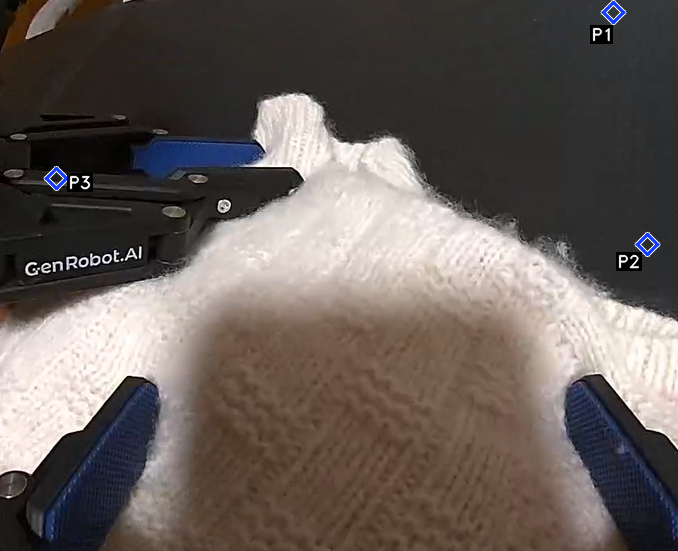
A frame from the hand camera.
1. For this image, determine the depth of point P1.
20.8cm, roughly.
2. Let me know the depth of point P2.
Its depth is about 14.1cm.
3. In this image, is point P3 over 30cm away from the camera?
no
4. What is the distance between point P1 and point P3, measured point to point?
Around 27.8cm.
